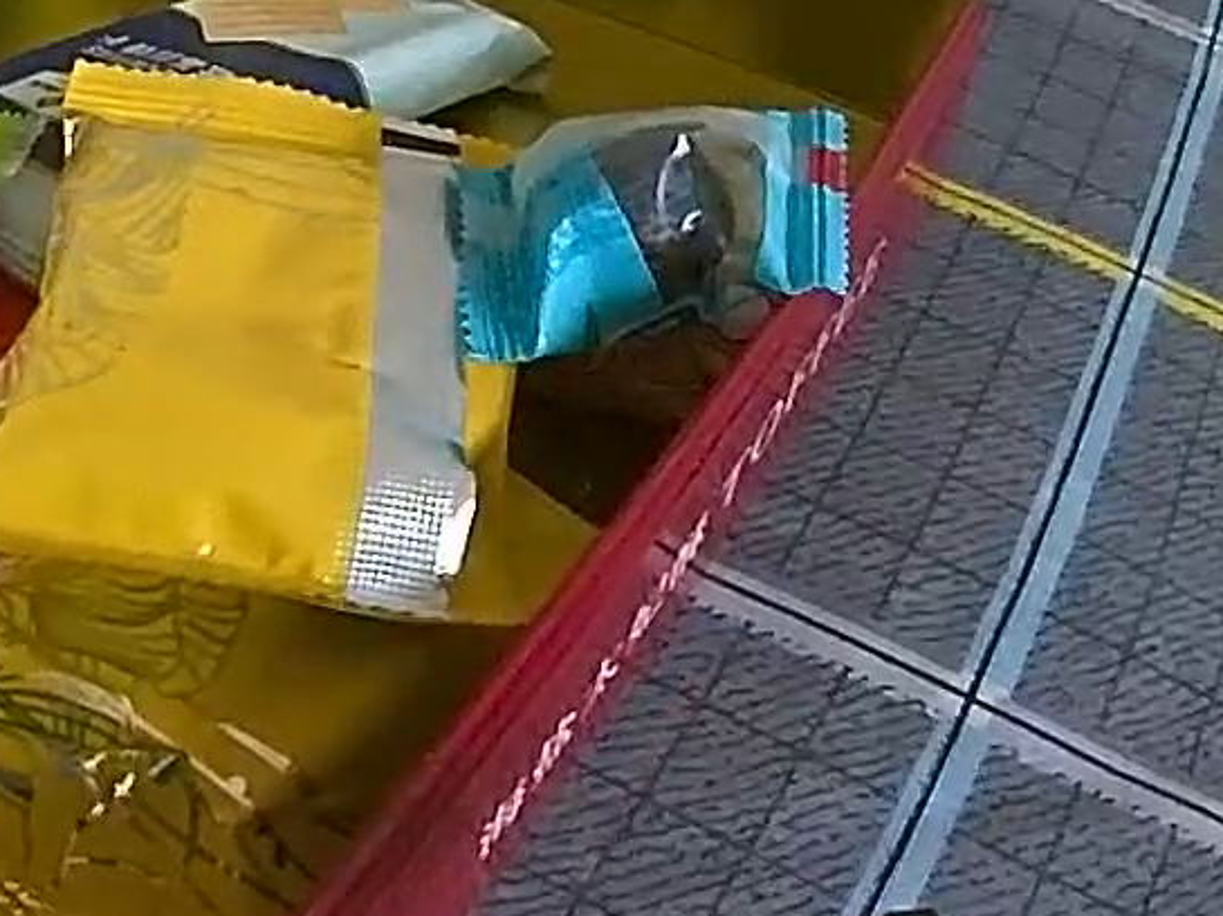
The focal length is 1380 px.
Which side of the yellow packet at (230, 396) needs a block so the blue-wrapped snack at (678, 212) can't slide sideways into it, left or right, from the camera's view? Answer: right
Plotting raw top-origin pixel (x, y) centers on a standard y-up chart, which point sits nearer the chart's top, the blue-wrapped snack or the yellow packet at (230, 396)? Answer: the yellow packet
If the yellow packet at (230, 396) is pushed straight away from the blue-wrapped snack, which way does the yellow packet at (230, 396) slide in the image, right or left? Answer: left
